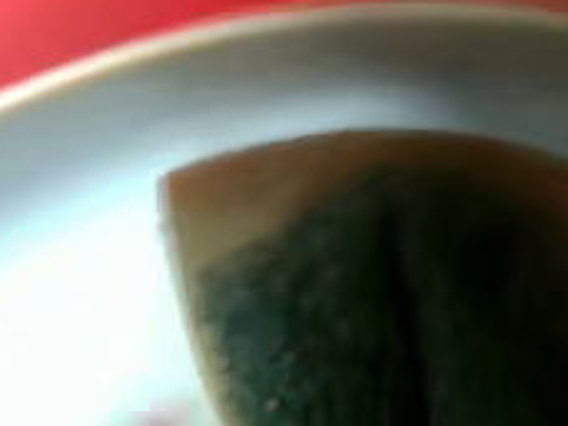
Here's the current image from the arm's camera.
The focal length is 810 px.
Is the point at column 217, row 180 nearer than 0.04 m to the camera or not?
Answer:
nope
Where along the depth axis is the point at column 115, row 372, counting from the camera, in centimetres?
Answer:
Somewhere near 9.5 cm.
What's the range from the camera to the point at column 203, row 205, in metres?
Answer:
It's 0.088 m away.
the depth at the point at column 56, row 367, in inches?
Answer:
The point at column 56, row 367 sits about 3.7 in away.
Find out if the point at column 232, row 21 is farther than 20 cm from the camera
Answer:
nope
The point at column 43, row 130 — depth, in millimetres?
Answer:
87 mm, roughly.
